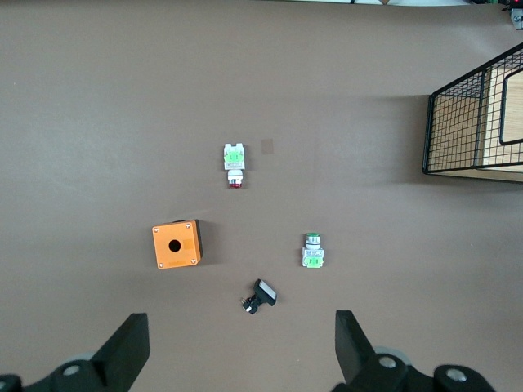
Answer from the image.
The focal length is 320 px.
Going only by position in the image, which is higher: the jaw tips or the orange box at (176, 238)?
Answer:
the orange box at (176, 238)
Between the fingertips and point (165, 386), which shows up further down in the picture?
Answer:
point (165, 386)
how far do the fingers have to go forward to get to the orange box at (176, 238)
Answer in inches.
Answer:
approx. 15.5 inches
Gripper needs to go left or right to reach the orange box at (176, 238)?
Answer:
left
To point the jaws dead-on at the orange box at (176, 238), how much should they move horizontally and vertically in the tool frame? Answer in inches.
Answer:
5.7 inches left, 1.7 inches down
